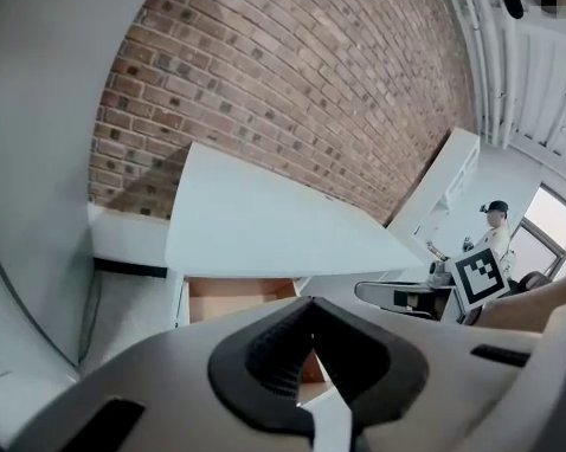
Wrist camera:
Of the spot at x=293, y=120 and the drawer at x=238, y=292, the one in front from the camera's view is the drawer at x=238, y=292.
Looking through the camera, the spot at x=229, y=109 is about 61.9 centimeters away.
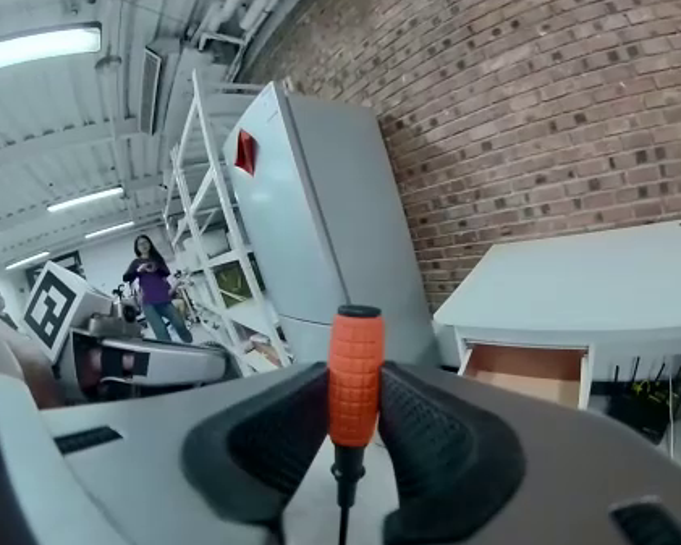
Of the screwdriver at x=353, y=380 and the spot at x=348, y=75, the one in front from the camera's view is the screwdriver at x=353, y=380.
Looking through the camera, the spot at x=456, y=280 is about 113.4 centimeters away.
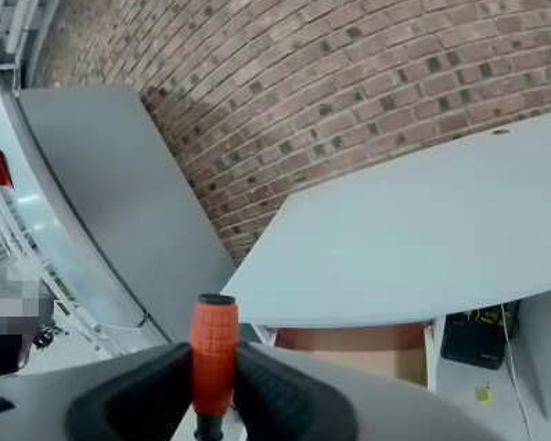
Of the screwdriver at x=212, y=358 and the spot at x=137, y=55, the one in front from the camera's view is the screwdriver at x=212, y=358.
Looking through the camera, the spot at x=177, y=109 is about 78.9 centimeters away.
